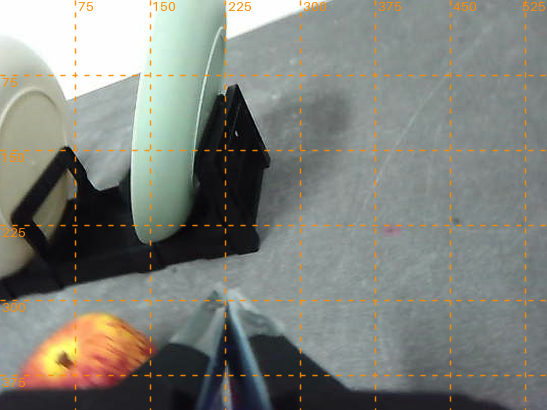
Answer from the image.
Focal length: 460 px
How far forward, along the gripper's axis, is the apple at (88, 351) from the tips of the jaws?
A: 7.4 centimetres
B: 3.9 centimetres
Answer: A
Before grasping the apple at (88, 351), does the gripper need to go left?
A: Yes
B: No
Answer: A
